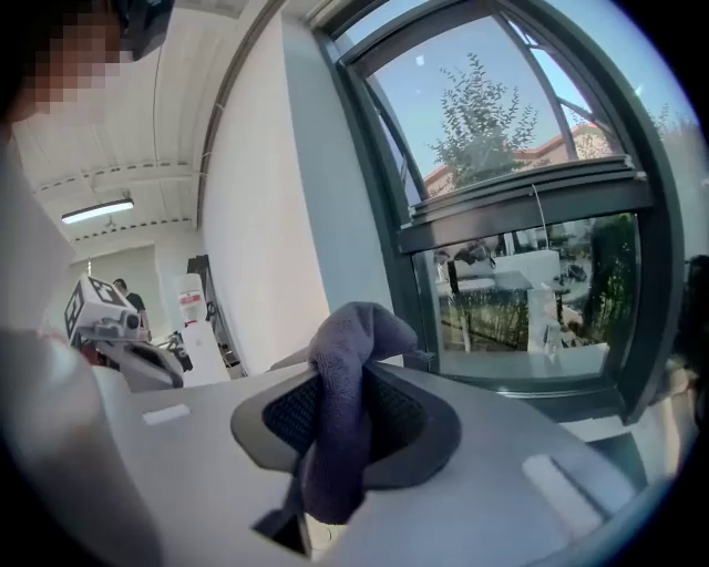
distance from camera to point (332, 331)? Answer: 10.1 cm
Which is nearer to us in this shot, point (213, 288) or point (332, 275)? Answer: point (332, 275)
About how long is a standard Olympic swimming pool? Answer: A standard Olympic swimming pool is 50 metres long.
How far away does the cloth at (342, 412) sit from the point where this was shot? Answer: 8.4 cm
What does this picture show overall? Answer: A wide-angle view of a gripper holding a dark purplish cloth over a pale surface, beside a large dark-framed window in a white room.
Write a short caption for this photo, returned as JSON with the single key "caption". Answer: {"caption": "A gripper holds a soft cloth near a sunny window"}
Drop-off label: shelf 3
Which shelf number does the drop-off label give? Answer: Shelf 3
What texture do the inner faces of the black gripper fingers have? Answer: A fine grid-like texture
